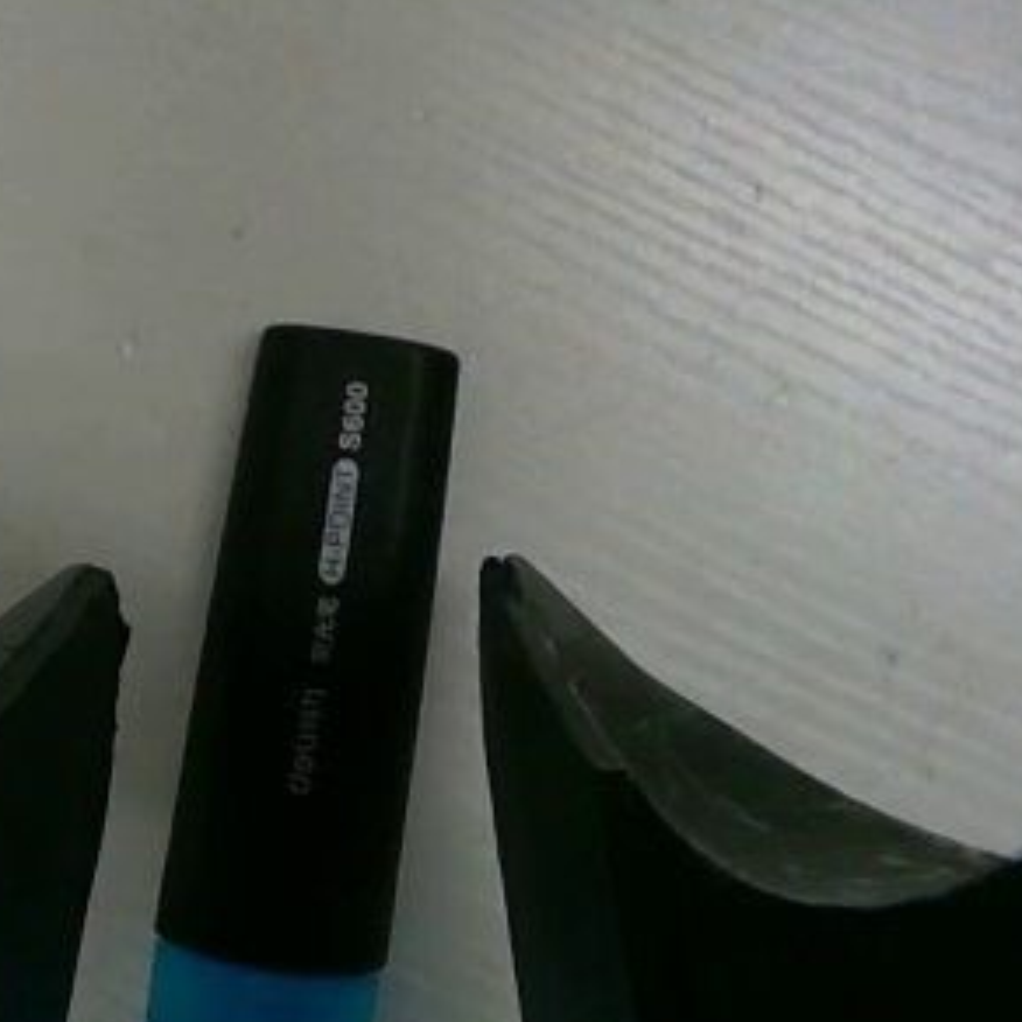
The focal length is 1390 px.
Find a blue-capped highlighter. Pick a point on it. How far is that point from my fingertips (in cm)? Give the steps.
Where the fingertips would meet: at (297, 591), depth: about 14.9 cm
Blue-capped highlighter: at (274, 925), depth: about 15.7 cm
Ahead = object depth - fingertip depth = 15.7 - 14.9 = 0.8 cm
Right of the fingertips: about -0.3 cm
Down from the fingertips: about 3.9 cm
Distance = sqrt(ahead^2 + right^2 + down^2) = sqrt(0.8^2 + (-0.3)^2 + 3.9^2) = 4.0 cm
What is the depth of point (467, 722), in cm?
17.2
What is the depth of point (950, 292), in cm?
17.0
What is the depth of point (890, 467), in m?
0.170
